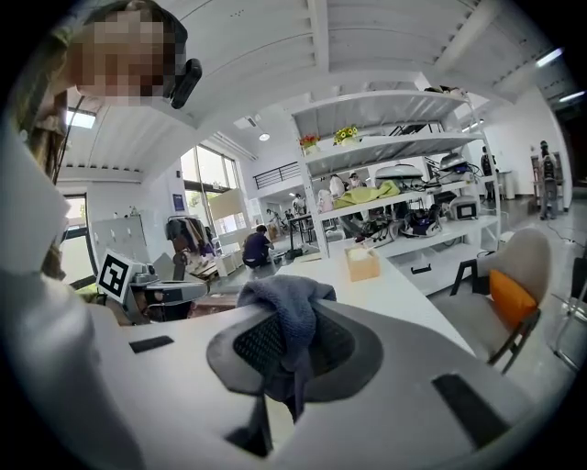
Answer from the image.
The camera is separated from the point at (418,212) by 3.8 ft.
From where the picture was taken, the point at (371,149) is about 3.0 ft away.
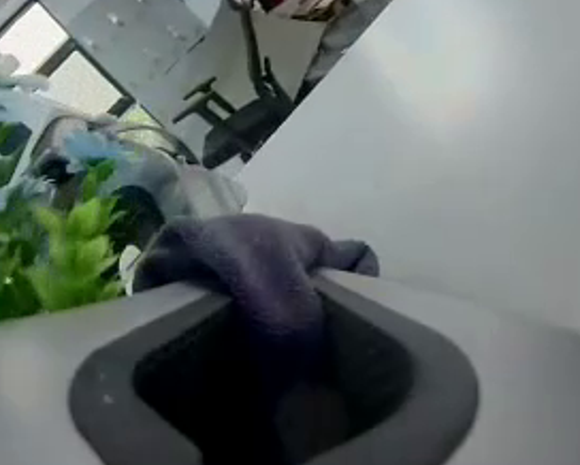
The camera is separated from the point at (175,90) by 8.1 ft.
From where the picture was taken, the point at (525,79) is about 0.4 ft away.
